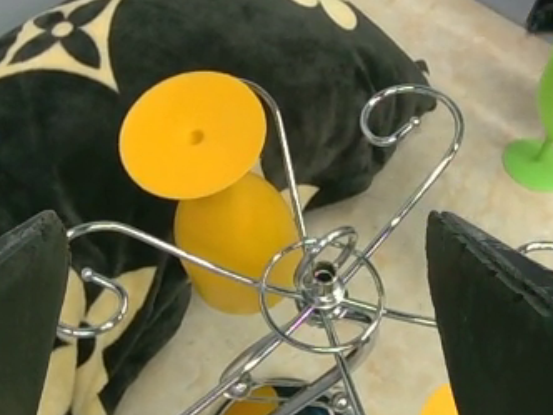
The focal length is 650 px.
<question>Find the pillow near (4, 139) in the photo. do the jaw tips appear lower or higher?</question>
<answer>lower</answer>
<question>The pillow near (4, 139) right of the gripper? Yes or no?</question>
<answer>no</answer>
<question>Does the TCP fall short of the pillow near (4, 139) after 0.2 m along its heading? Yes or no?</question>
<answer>yes</answer>
